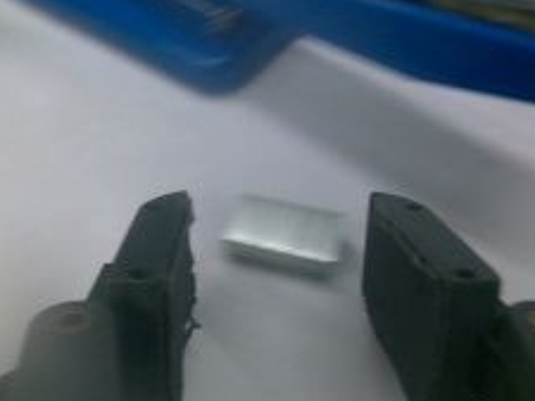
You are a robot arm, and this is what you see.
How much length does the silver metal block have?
My estimate is 2.6 cm.

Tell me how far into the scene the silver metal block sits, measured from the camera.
Close to 11.8 cm.

